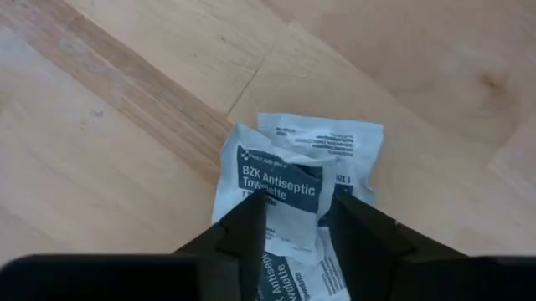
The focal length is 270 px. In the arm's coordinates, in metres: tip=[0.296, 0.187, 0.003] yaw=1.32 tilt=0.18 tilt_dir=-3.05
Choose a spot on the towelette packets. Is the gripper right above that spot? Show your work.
Towelette packets: at (288, 181)
Going straight down, the gripper lands at: (296, 197)
Offset right in the image ≈ -0.003 m
Offset up in the image ≈ 0.008 m
Image right, in the arm's axes = (cos(yaw), sin(yaw)) = (cos(1.32), sin(1.32)) = (0.248, 0.969)
Image up, in the arm's axes = (-sin(yaw), cos(yaw)) = (-0.969, 0.248)
Move = offset right × image right + offset up × image up = -0.003 × (0.248, 0.969) + 0.008 × (-0.969, 0.248) = (-0.008, -0.001) m
New position = tip + move = (0.296, 0.187) + (-0.008, -0.001) = (0.288, 0.186) m
Distance to move = √((-0.008)² + (-0.001)²) = 0.008 m
Lined up (within 0.02 m)? 0.008 < 0.02, so yes
